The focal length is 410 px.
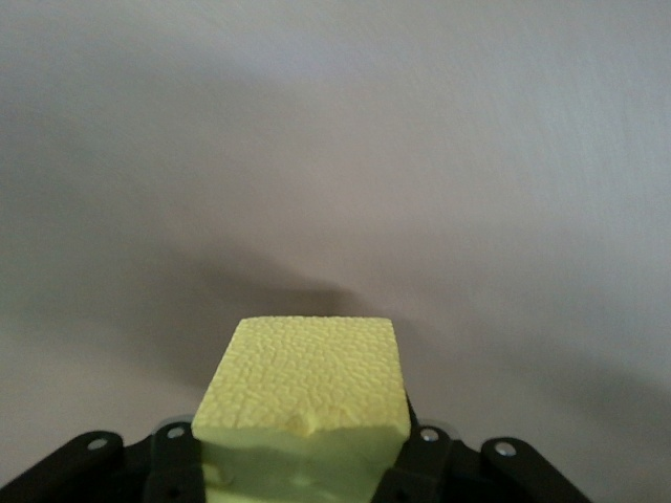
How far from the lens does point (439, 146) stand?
0.159m

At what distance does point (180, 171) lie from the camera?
17.0 cm

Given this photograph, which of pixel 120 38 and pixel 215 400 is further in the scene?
pixel 120 38

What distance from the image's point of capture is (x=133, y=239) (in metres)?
0.182

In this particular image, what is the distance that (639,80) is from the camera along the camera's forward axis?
147mm

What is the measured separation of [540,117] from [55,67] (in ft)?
0.622

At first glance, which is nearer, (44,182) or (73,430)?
(44,182)

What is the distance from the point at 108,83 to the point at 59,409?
0.175 metres

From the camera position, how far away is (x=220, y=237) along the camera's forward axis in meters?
0.179

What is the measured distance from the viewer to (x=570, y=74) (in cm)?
14.8

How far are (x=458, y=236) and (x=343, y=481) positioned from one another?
106 millimetres

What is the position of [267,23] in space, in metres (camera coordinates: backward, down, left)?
(-0.148, -0.086, 0.026)

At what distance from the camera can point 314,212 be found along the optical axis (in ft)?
0.565

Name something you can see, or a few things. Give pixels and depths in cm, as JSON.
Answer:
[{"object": "yellow block", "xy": [306, 403], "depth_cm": 10.9}]

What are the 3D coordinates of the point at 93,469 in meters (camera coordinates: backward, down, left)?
(-0.098, 0.052, 0.060)

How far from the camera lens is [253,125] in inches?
6.35

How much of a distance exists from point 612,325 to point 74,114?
0.813 ft

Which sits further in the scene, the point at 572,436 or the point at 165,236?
the point at 572,436
